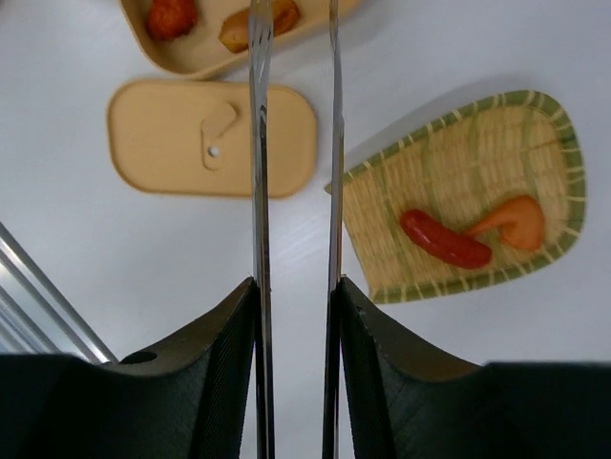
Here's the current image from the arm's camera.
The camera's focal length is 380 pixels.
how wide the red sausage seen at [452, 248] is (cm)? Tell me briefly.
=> The breadth of the red sausage seen at [452, 248] is about 2.7 cm.
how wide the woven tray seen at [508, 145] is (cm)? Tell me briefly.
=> The breadth of the woven tray seen at [508, 145] is about 20.7 cm.
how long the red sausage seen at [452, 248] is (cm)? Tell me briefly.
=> Measured along its longest side, the red sausage seen at [452, 248] is about 9.2 cm.
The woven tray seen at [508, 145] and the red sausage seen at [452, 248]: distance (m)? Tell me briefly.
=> Straight-line distance, the woven tray seen at [508, 145] to the red sausage seen at [452, 248]: 0.104 m.
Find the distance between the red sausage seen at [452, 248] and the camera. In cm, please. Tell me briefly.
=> The camera sees the red sausage seen at [452, 248] at a depth of 33.9 cm.
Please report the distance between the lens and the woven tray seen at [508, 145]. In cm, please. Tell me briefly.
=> The woven tray seen at [508, 145] has a depth from the camera of 33.2 cm.
